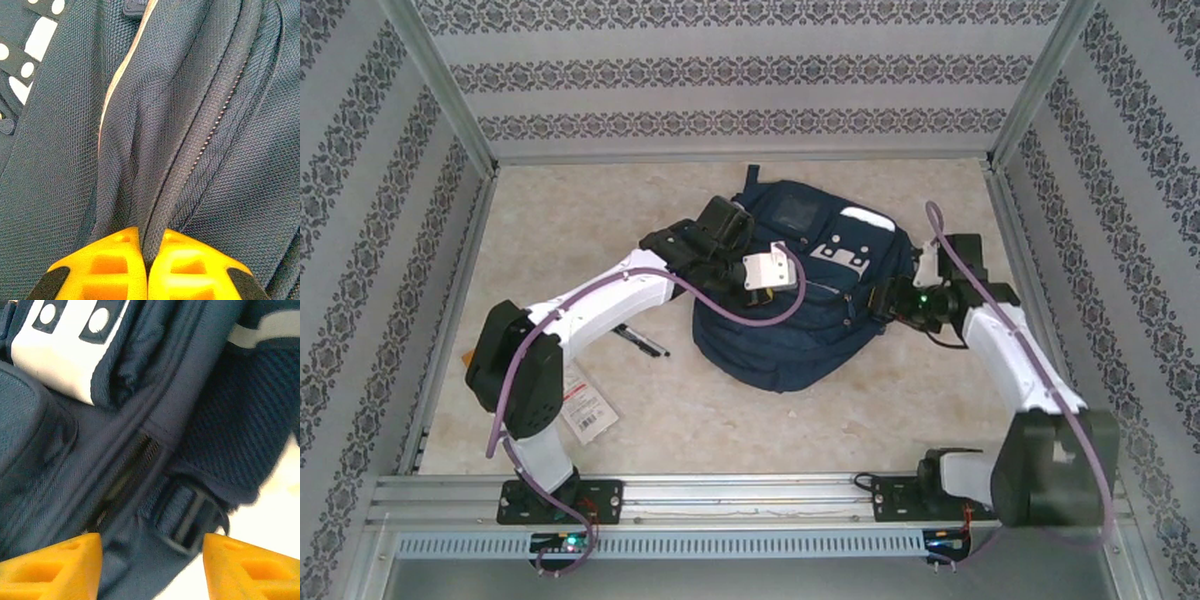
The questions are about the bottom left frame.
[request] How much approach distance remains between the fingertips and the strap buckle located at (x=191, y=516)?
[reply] About 2.7 centimetres.
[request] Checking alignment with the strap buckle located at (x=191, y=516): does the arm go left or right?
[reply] Right.
